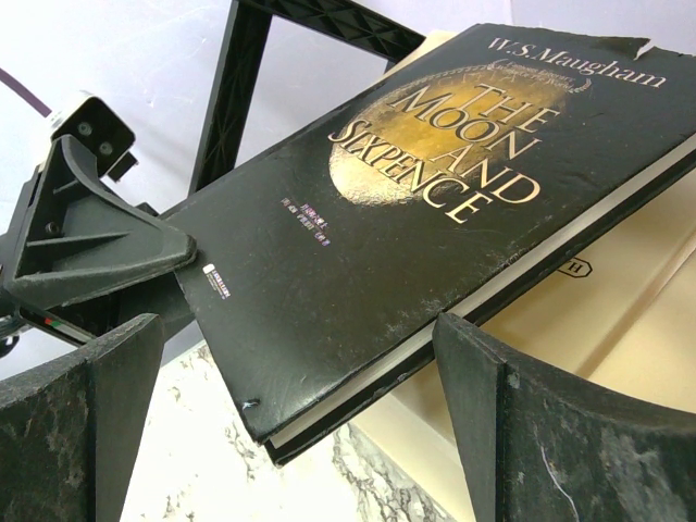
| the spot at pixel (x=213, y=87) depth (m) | 0.301 |
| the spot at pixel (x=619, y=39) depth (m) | 0.212 |
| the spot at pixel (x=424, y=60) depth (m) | 0.257 |
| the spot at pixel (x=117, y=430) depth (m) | 0.109 |
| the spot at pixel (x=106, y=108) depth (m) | 0.285 |
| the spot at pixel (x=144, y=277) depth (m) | 0.198 |
